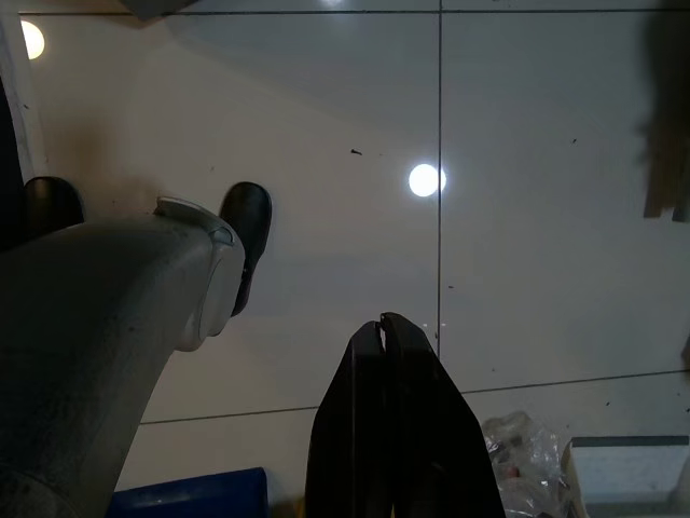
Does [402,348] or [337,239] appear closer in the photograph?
[402,348]

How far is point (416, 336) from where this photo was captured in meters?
0.091

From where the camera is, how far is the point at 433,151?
63.3cm

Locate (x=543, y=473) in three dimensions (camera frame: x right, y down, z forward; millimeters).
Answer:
(336, 382, 735)

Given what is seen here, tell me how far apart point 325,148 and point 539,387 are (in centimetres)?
54.3

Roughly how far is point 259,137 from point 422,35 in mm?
263

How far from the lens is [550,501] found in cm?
73.0

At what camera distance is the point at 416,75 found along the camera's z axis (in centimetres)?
59.9

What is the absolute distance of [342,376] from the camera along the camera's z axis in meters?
0.083

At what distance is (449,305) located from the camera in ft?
2.277

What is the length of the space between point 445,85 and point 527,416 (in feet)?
1.846

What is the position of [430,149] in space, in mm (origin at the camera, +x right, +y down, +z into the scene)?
(121, -147, 631)

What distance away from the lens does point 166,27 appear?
1.826 feet

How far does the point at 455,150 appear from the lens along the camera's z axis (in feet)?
2.082

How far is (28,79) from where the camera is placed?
1.835ft

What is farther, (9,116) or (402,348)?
(9,116)

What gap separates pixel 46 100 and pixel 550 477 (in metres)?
0.963

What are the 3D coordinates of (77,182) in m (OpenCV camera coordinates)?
(-0.376, -0.093, 0.596)

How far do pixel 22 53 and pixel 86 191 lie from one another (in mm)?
184

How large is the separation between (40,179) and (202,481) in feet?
1.723
